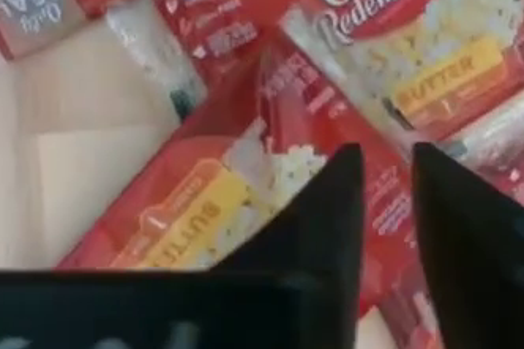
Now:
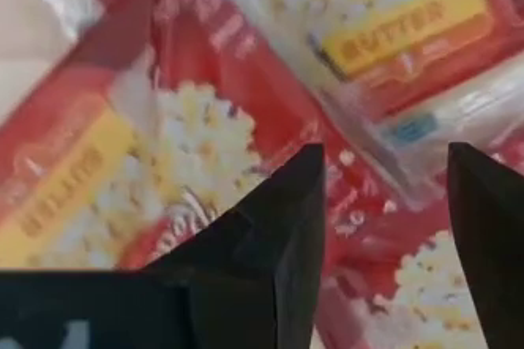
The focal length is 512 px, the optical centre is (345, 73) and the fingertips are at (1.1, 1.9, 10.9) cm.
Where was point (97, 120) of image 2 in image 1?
[213, 181]
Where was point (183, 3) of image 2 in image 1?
[286, 81]
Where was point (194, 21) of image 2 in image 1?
[295, 94]
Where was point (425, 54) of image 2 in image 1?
[460, 97]
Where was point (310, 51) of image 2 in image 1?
[375, 104]
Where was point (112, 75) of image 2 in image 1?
[227, 143]
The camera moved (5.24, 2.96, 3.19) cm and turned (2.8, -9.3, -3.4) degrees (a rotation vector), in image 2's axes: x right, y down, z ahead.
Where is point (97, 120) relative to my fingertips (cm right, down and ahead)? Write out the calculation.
Match in image 1: (213, 181)
Lens distortion: small
Without the rotation = (213, 181) rotated by (-2.8, 9.3, 3.4) degrees = (291, 198)
Shift in x = 291 − 97 = 194 px
Pixels from centre = 291 − 345 = -54 px
Depth = (focal length × move right − pixels from centre × move ahead) ÷ shift = (512 × 5.24 − (-54) × 3.19) ÷ 194 = (2682.88 − (-172.26)) ÷ 194 = 2855.14 ÷ 194 = 14.7 cm
Right of the camera = (x − centre x) × depth ÷ focal length = (97 − 345) × 14.7 ÷ 512 = -7.1 cm
Down from the camera = (y − centre y) × depth ÷ focal length = (120 − 73) × 14.7 ÷ 512 = 1.3 cm
Offset = (right, down, depth) − fingertips = (-7.1, 1.3, 14.7) − (1.1, 1.9, 10.9) = (-8.2, -0.6, 3.8) cm
If I closed now, would that point be between the fingertips? no
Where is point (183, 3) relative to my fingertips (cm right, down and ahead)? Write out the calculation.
Match in image 1: (286, 81)
Lens distortion: small
Without the rotation = (286, 81) rotated by (-2.8, 9.3, 3.4) degrees = (368, 105)
Shift in x = 368 − 183 = 185 px
Pixels from centre = 368 − 345 = 23 px
Depth = (focal length × move right − pixels from centre × move ahead) ÷ shift = (512 × 5.24 − 23 × 3.19) ÷ 185 = (2682.88 − 73.37) ÷ 185 = 2609.51 ÷ 185 = 14.1 cm
Right of the camera = (x − centre x) × depth ÷ focal length = (183 − 345) × 14.1 ÷ 512 = -4.5 cm
Down from the camera = (y − centre y) × depth ÷ focal length = (3 − 73) × 14.1 ÷ 512 = -1.9 cm
Offset = (right, down, depth) − fingertips = (-4.5, -1.9, 14.1) − (1.1, 1.9, 10.9) = (-5.6, -3.8, 3.2) cm
If I closed now, would that point be between the fingertips? no
